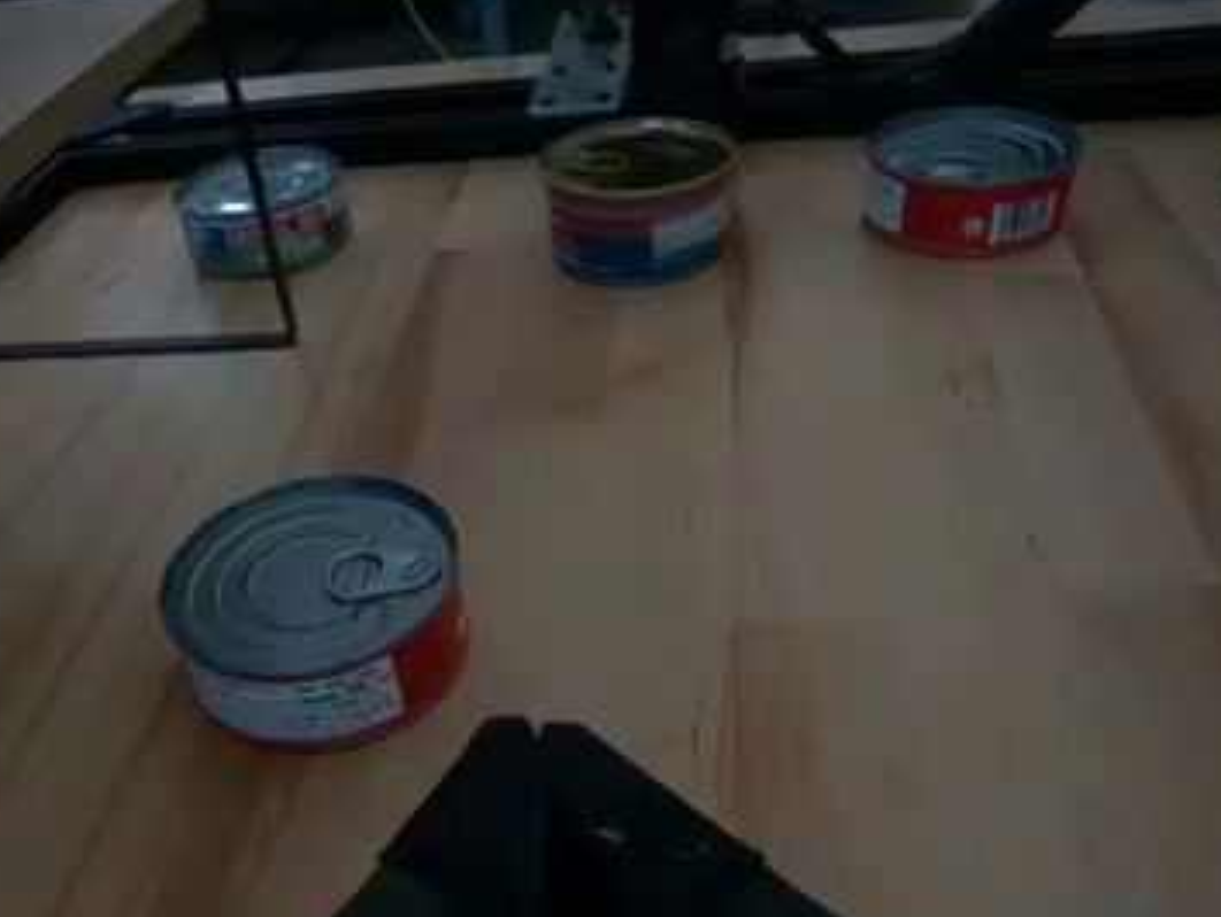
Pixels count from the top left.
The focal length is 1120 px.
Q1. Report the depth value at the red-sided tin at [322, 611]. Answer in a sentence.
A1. From where the picture was taken, the red-sided tin at [322, 611] is about 303 millimetres away.

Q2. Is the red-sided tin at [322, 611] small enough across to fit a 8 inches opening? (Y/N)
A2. Y

